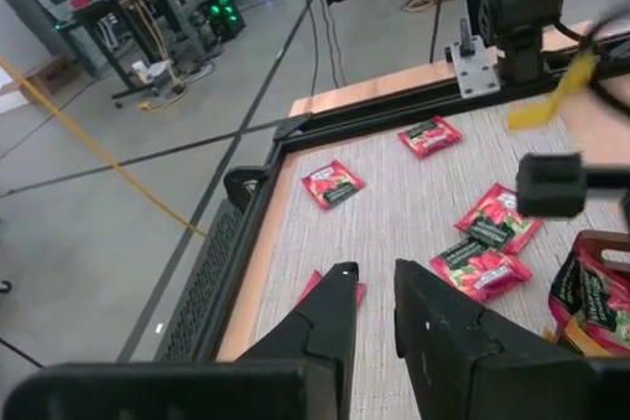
Relative to the jaws, the side-to-side position of the red strawberry sachet at [483, 271] is five inches right.
The gripper, to aim squarely at the red strawberry sachet at [483, 271], must move in the image down.
Looking through the camera, the red strawberry sachet at [483, 271] is about fourteen inches away.
